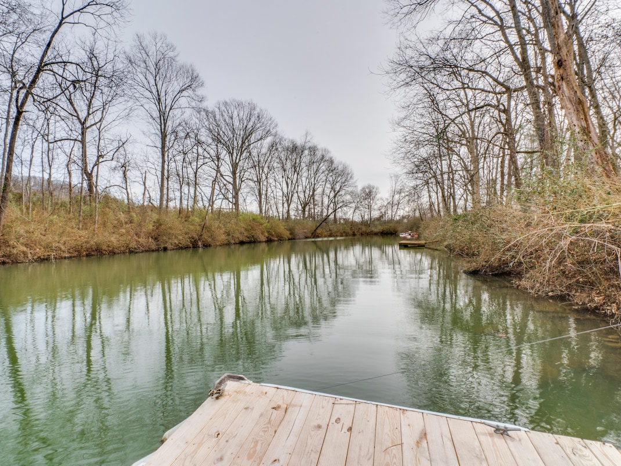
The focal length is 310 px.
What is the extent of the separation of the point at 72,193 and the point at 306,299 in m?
19.5

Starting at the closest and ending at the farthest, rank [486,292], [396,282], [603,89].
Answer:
[486,292] → [396,282] → [603,89]

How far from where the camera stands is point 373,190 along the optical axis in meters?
57.9

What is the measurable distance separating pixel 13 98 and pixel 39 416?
19.2 m

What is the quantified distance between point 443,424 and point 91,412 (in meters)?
3.01

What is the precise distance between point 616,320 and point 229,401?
6.47 m

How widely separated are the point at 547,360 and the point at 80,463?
5.01 metres

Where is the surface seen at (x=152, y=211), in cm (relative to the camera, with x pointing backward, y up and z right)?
(-2230, 156, -1124)

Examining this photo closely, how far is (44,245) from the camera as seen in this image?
45.0 feet

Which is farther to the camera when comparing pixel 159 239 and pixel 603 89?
pixel 159 239

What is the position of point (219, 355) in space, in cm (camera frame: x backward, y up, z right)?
(-423, -165, -124)

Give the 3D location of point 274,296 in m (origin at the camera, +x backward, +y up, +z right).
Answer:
(-7.88, -1.60, -0.90)

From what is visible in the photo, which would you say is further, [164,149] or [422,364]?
[164,149]

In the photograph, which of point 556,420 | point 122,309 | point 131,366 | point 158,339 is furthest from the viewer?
point 122,309

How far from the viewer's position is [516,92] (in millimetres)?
10056

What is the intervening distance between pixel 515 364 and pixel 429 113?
1310 cm

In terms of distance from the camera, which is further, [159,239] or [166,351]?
[159,239]

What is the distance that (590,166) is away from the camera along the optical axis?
5778 mm

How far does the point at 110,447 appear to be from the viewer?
2.40 m

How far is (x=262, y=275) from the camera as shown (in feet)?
36.1

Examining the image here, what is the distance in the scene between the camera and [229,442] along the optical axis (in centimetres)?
187

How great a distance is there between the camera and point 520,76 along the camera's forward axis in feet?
33.5

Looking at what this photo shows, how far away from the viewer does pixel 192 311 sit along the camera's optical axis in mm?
6341
